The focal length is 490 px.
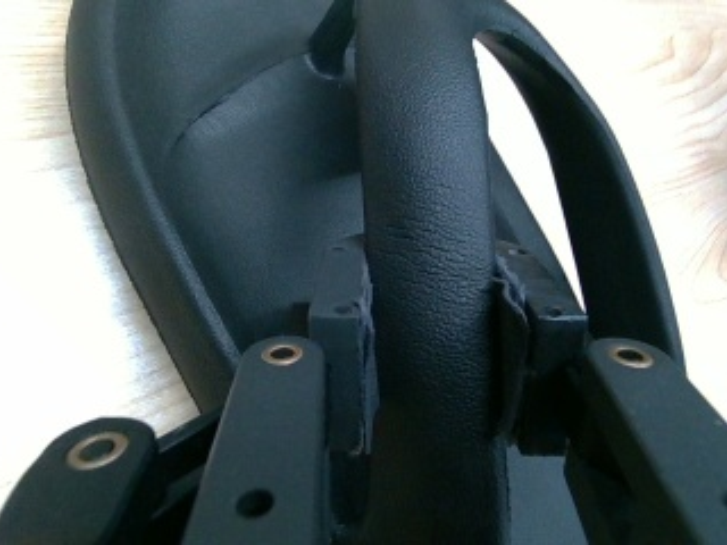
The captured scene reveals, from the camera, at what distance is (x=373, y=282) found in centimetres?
8.8

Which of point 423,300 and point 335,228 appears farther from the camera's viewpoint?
point 335,228

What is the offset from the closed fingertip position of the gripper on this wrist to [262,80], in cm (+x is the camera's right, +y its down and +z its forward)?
(-3.6, -4.7, 0.6)

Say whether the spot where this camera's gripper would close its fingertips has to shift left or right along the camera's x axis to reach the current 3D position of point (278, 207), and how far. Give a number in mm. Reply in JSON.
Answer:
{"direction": "left", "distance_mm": 31}

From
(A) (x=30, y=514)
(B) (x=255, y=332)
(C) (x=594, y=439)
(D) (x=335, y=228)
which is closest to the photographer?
(A) (x=30, y=514)

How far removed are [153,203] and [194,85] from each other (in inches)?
1.15

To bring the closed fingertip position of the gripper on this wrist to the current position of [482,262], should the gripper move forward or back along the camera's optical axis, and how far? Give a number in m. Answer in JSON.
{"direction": "back", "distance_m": 0.025}

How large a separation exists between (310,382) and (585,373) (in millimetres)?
40

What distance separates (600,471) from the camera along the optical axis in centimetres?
6.8

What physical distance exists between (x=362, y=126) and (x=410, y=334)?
3.8 centimetres

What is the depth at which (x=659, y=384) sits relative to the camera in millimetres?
65

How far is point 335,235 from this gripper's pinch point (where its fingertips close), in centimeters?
2.2

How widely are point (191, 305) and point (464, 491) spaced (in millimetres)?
59

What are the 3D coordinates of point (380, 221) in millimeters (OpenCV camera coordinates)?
(3, -9, 87)

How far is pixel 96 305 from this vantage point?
11.5cm

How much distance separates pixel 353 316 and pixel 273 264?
1.25 inches

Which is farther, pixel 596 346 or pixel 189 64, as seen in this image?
pixel 189 64

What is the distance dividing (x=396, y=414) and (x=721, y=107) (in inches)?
12.40

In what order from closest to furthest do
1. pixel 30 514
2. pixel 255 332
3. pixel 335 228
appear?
pixel 30 514 < pixel 255 332 < pixel 335 228

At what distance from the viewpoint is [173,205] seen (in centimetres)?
9.4

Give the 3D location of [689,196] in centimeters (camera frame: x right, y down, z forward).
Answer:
(16.4, -3.8, 24.2)

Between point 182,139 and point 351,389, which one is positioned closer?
point 351,389

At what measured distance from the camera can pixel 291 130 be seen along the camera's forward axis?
0.117m

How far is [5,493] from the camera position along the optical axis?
9.9cm

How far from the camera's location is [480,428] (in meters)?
0.085

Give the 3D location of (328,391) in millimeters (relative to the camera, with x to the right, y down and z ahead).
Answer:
(-5, 17, 71)

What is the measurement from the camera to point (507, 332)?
3.29 inches
